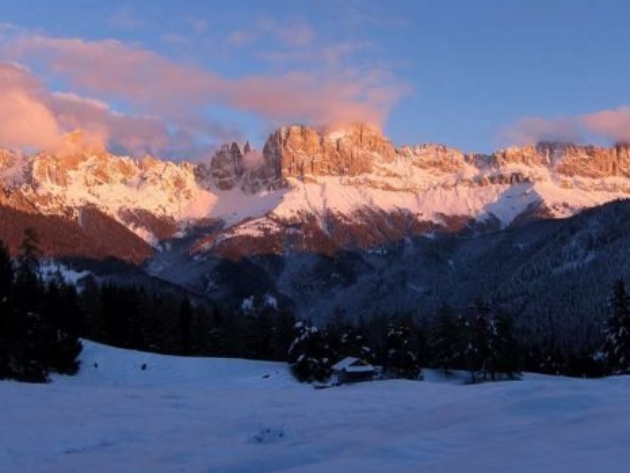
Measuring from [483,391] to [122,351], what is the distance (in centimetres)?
4602

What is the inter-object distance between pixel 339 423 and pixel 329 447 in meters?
5.02

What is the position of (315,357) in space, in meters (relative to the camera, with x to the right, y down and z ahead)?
(0.00, 10.47, 62.06)

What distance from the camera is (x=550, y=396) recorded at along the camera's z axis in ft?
54.3

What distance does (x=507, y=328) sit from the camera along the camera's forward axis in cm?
7988

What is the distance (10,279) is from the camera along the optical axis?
50103 millimetres

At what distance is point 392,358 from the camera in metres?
75.7

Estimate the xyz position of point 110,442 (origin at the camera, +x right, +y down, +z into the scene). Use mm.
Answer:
(-4857, 4889, 16844)

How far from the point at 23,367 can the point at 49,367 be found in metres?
3.50

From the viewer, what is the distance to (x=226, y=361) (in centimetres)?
6311

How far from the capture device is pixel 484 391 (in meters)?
22.2

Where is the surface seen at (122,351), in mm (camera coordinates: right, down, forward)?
(-16847, 10085, 62328)

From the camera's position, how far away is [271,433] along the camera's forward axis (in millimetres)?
15460

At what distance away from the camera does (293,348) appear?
62979mm

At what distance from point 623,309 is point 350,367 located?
2433 cm

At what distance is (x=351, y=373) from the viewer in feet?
218
